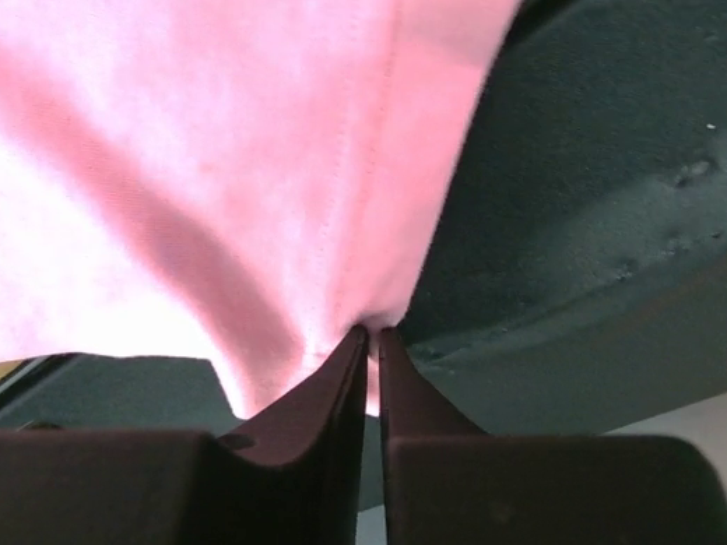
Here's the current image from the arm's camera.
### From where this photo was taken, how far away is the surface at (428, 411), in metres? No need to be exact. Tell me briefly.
Somewhere near 0.09 meters.

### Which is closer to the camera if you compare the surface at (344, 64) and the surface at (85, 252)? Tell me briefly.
The closer one is the surface at (344, 64).

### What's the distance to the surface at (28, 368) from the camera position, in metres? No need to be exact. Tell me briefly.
I'd say 0.17 meters.

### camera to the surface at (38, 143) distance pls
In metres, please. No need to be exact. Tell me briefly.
I'd estimate 0.11 meters.

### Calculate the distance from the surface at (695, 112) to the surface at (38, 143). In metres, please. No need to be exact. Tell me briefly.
Estimated: 0.13 meters.

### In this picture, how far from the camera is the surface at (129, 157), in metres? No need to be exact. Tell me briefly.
Around 0.11 meters.

